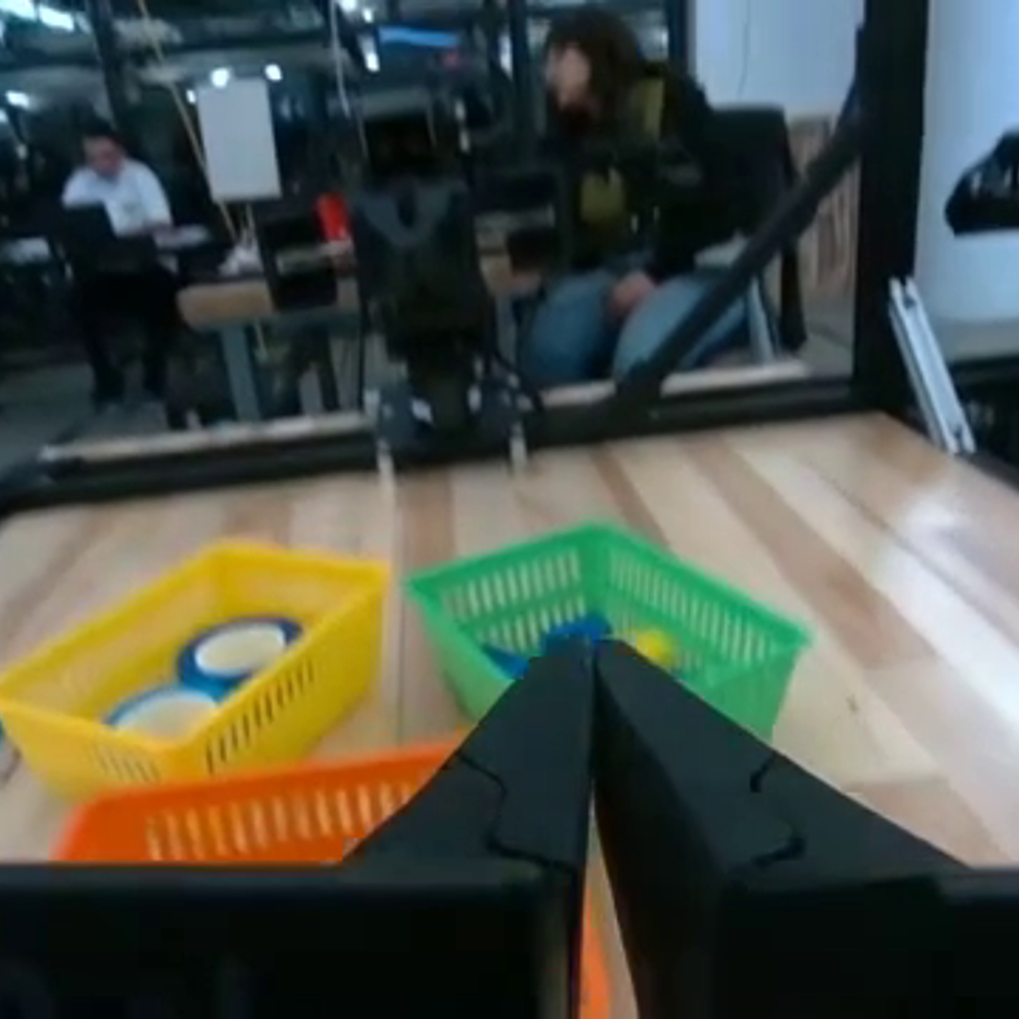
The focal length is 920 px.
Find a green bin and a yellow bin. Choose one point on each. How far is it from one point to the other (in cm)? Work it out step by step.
Green bin: pixel (496, 595), depth ≈ 44.3 cm
Yellow bin: pixel (100, 663), depth ≈ 41.1 cm
Gap in the image plane ≈ 18.0 cm
Depth gap = 44.3 - 41.1 = 3.2 cm
Distance = sqrt(gap in the image plane^2 + depth gap^2) = sqrt(18.0^2 + 3.2^2) = 18.3 cm
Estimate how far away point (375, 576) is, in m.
0.44
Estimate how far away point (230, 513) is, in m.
0.69
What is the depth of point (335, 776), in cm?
29.8
